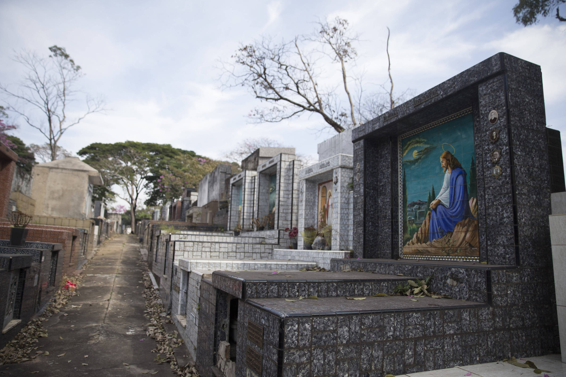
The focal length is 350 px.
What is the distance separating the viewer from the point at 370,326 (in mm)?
2879

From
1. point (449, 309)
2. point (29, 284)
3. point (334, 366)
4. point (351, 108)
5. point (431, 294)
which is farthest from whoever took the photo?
point (351, 108)

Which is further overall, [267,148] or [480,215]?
[267,148]

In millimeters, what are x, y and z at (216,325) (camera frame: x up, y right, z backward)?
(-1688, -822, -4258)

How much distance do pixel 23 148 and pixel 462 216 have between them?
3192 centimetres

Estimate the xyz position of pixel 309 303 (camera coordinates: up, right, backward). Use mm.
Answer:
(-1077, 250, -3238)

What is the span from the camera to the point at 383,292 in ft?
13.6

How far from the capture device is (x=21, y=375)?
456 cm

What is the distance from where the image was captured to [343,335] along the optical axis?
2.76m

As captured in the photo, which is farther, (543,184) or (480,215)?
(480,215)

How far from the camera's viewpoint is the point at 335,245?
798 cm

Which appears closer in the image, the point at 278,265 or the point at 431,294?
the point at 431,294

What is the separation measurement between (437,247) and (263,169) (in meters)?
8.13

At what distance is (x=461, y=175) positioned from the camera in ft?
18.2

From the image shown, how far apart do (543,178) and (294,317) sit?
145 inches

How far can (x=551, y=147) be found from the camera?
184 inches

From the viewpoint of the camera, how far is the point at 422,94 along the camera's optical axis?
5820 millimetres

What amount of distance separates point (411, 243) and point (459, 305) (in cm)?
306

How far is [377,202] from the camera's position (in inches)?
280

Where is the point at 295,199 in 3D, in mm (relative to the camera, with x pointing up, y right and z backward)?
(-360, 404, -10898)

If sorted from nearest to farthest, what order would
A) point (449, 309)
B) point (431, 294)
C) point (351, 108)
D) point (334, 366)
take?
point (334, 366), point (449, 309), point (431, 294), point (351, 108)

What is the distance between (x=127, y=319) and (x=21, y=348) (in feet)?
7.79

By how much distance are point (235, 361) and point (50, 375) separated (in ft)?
9.23
